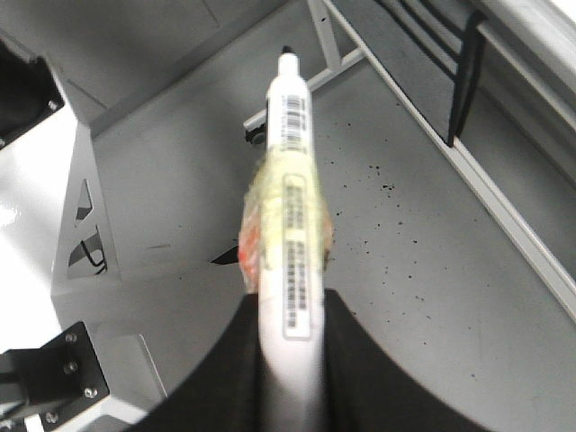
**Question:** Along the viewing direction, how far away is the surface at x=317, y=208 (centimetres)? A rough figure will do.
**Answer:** 11 cm

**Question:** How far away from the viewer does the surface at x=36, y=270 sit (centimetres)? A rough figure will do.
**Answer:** 51 cm

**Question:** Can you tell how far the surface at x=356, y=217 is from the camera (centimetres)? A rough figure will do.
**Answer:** 111 cm

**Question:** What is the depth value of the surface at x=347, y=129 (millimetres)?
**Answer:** 1175 mm

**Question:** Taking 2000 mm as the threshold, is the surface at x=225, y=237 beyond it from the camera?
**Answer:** no

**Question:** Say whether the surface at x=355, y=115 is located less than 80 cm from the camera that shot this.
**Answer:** no

